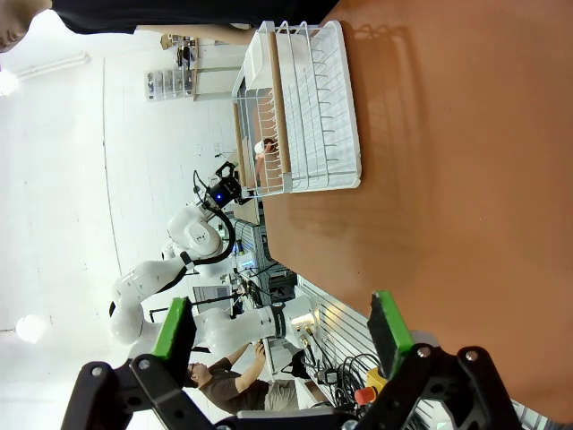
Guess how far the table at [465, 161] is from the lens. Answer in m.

Approximately 0.33m.

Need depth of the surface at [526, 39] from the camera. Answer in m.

I'd estimate 0.21m.

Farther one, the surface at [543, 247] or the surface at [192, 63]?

The surface at [192, 63] is the farther one.

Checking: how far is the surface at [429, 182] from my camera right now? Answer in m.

Maybe 0.40m.

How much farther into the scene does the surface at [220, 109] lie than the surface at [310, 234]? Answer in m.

It's 3.23m deeper.

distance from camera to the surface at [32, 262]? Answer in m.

Somewhere near 3.19m.

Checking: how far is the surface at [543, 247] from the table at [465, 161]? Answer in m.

They're about 0.14m apart.

